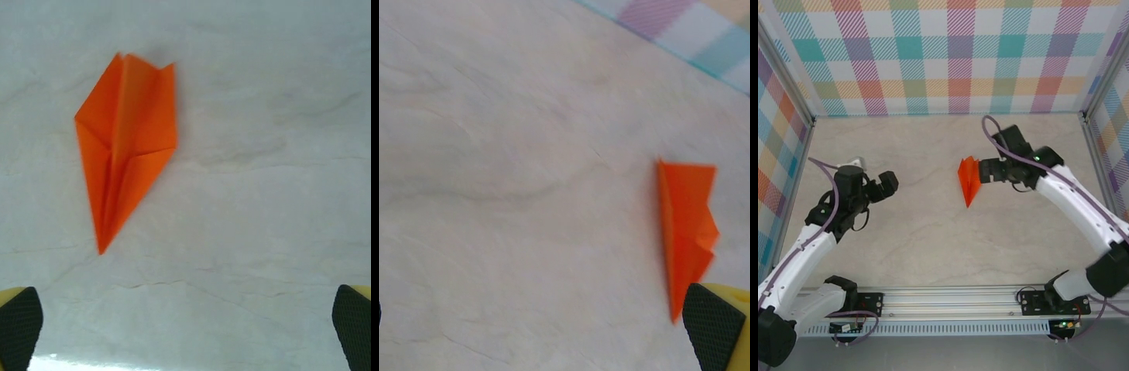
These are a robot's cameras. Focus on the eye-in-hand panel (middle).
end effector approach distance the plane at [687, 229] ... 0.242 meters.
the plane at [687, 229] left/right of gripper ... Right.
